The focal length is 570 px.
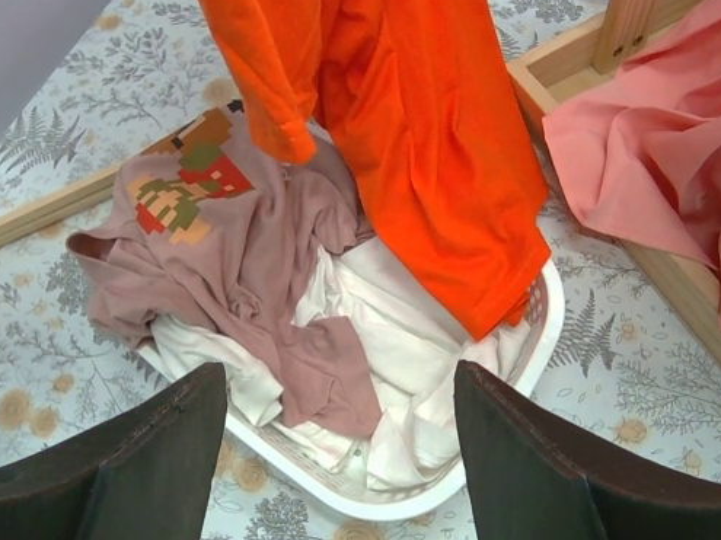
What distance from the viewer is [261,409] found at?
1.334 feet

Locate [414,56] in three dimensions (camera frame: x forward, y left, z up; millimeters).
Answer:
(382, -35, 139)

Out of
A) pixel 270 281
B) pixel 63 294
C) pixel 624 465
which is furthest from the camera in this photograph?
pixel 63 294

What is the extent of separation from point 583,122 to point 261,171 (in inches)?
10.77

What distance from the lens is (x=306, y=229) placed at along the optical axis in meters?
0.474

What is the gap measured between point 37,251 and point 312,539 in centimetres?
42.8

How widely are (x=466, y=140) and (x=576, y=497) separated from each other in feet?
1.208

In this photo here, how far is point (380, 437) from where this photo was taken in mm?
432

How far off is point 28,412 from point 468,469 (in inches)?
20.91

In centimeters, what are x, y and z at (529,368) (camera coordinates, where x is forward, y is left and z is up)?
(37.9, -11.2, -6.6)

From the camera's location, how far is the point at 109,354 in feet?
1.769

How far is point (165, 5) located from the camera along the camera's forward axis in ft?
2.478

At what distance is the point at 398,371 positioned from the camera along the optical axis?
1.494 ft

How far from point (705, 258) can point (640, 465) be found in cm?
41.2

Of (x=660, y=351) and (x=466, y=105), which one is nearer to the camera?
(x=466, y=105)

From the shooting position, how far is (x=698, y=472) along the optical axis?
41.4 cm

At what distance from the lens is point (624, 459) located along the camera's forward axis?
0.273 ft

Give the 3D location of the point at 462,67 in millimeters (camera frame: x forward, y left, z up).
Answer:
(404, -70, 139)

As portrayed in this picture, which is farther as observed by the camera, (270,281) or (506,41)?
(506,41)

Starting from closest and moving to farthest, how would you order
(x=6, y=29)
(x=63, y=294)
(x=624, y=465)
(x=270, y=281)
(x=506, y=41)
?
(x=624, y=465) → (x=270, y=281) → (x=63, y=294) → (x=506, y=41) → (x=6, y=29)

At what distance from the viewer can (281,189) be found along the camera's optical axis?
45.3 centimetres

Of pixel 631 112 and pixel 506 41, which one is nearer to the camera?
pixel 631 112

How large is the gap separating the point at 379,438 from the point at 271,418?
0.084 metres
